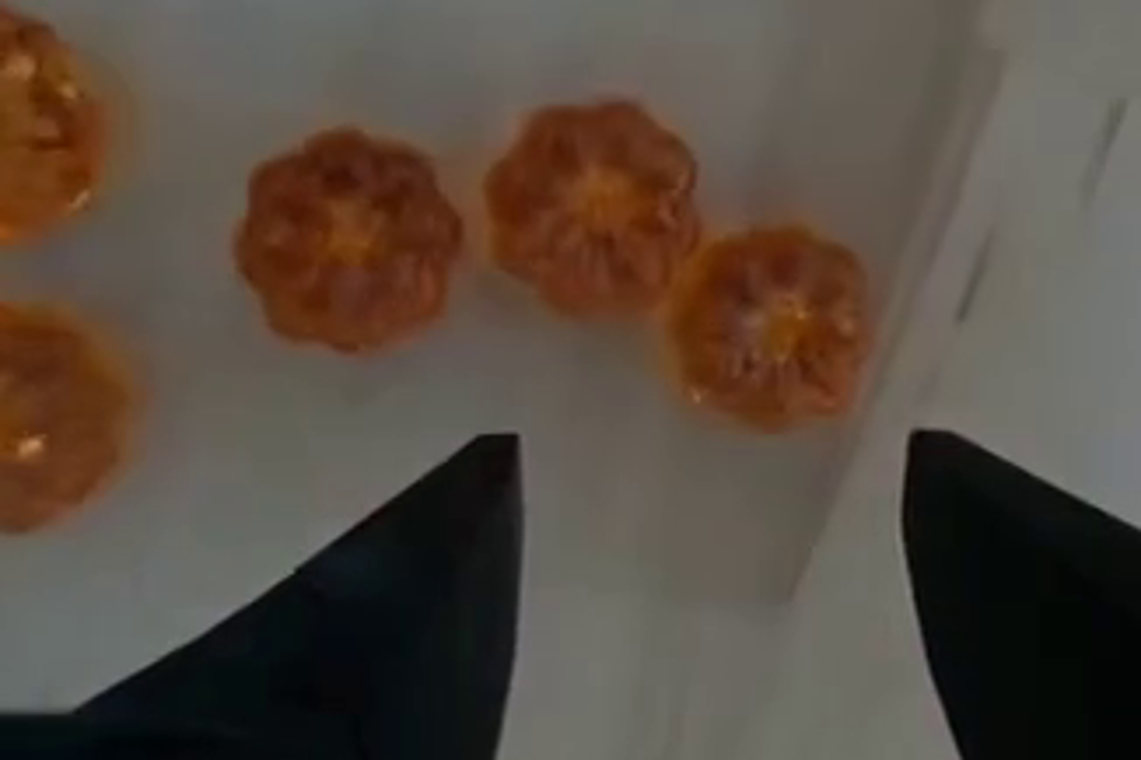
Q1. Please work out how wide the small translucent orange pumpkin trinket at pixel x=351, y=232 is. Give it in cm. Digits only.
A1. 2.2

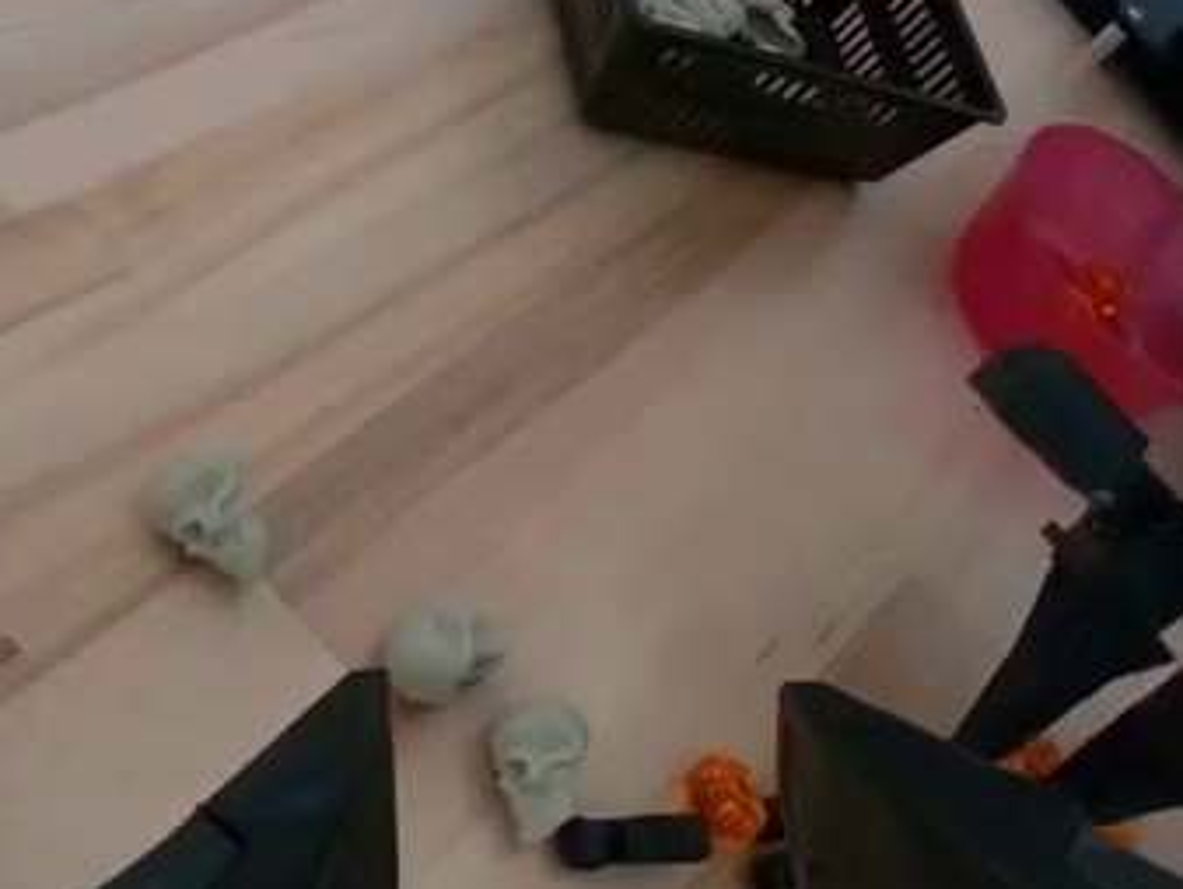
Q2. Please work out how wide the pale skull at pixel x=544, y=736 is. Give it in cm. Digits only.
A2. 2.2

